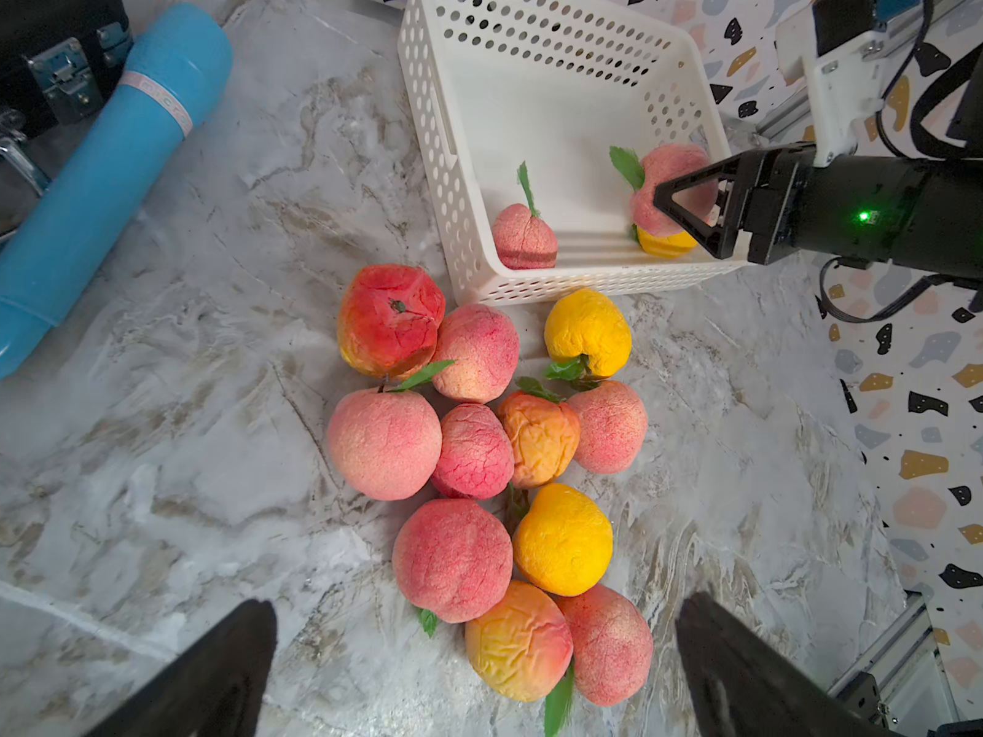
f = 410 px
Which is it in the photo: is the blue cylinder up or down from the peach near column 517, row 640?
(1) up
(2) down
1
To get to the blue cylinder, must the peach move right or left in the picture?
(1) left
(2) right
1
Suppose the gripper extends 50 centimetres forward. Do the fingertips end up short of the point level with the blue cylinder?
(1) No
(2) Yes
1
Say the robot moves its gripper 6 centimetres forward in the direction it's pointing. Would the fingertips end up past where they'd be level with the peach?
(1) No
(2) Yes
1
